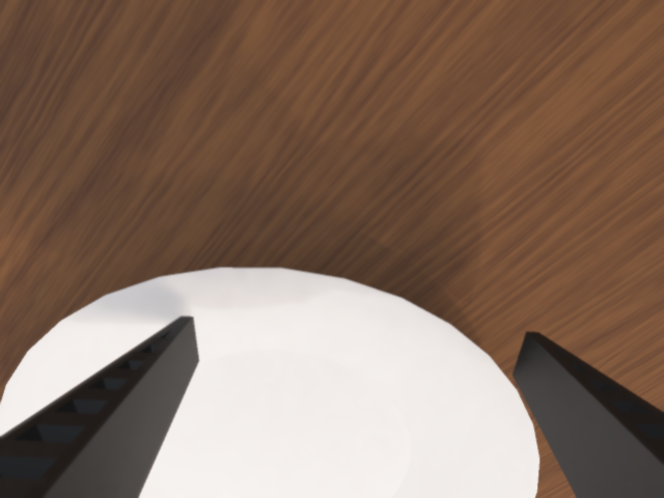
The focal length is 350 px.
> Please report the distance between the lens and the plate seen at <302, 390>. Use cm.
Maybe 14cm.
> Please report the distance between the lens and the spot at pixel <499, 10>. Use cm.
Maybe 10cm.
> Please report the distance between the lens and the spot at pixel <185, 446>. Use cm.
Maybe 16cm.
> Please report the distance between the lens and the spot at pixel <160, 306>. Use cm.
Maybe 11cm.
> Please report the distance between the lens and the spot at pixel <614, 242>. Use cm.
Maybe 12cm.
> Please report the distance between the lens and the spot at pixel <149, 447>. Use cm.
Maybe 8cm.
